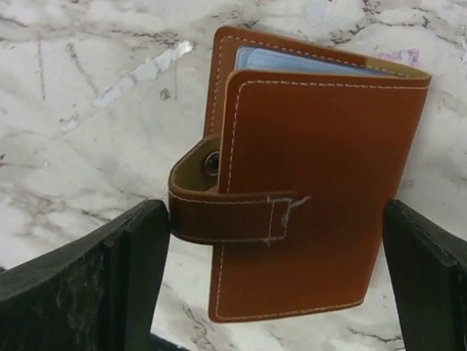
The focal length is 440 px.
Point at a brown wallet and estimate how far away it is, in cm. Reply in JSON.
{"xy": [285, 181], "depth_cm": 15.2}
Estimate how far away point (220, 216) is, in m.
0.145
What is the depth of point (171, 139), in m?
0.203
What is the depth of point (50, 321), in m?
0.076
